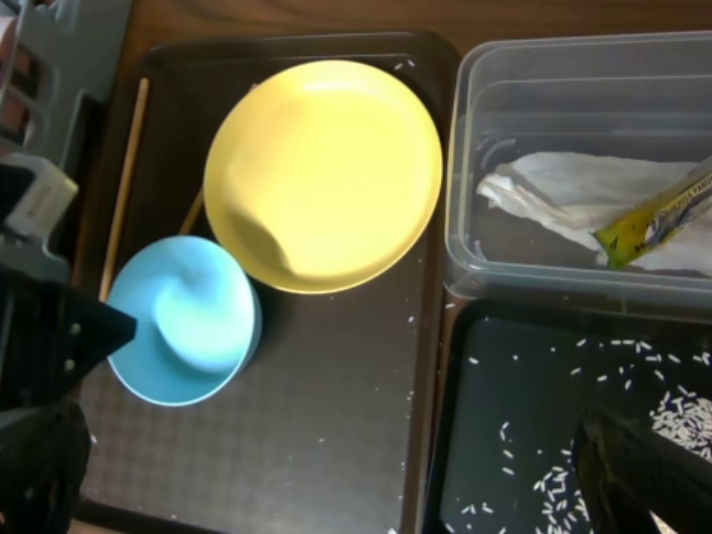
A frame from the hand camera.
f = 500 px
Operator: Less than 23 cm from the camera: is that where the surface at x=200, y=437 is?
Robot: No
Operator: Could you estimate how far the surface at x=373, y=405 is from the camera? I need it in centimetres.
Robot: 35.3
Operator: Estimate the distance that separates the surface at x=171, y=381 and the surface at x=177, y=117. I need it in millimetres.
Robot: 228
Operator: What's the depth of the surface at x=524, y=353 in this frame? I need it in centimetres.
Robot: 34.3
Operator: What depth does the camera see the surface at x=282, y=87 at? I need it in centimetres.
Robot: 39.6
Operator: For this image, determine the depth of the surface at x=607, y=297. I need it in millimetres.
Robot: 329
